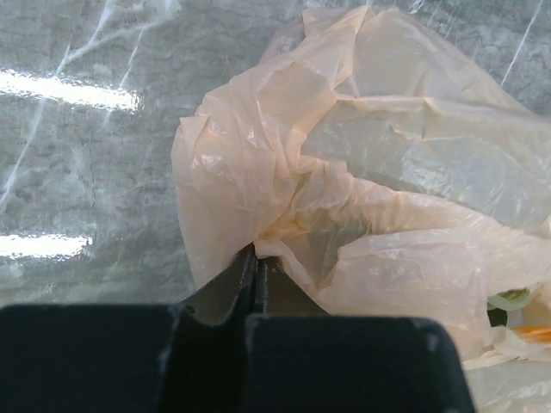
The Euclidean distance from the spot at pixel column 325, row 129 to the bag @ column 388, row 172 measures 5 centimeters.
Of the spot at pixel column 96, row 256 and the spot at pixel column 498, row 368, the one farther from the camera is the spot at pixel column 498, row 368.
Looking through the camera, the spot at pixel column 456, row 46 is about 27 centimeters away.
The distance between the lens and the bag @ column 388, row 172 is 22 centimeters.
